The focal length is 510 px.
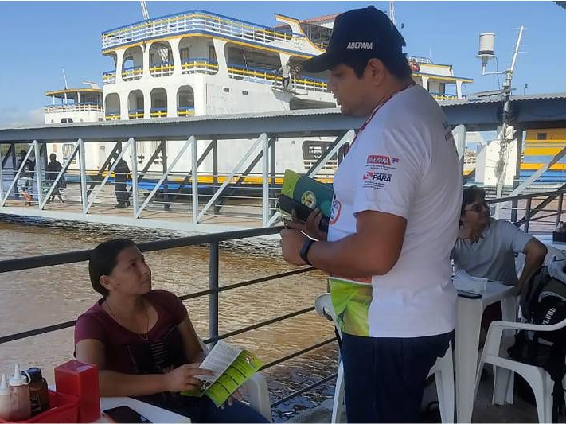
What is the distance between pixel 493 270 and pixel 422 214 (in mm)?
2014

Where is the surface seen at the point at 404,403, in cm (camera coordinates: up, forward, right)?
(-51, 135, 32)

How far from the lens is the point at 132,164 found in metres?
13.6

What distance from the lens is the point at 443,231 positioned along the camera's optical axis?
1.33 metres

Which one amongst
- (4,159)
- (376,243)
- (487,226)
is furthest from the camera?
(4,159)

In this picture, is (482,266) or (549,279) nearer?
(549,279)

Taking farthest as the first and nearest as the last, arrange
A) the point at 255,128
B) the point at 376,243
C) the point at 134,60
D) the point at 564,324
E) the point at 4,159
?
the point at 134,60 > the point at 4,159 > the point at 255,128 > the point at 564,324 > the point at 376,243

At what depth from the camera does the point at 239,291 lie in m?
9.45

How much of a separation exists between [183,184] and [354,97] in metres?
15.8

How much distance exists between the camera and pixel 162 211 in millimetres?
14921

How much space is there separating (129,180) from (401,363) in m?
18.0

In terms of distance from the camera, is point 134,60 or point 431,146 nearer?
point 431,146

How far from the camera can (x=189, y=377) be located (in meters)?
1.68

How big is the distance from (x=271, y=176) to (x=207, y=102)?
7.72m

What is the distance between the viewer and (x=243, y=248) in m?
13.2

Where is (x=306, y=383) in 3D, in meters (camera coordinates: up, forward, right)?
(-1.87, 5.58, 0.26)

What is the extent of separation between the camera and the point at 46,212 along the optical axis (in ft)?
48.7

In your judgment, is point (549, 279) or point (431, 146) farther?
point (549, 279)

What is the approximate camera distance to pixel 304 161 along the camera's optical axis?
2087 cm

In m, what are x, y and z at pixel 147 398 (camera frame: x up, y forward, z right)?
(-0.65, 1.76, -0.47)

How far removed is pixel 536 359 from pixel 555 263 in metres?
0.48

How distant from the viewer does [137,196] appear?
13195mm

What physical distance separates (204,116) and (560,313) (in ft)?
36.4
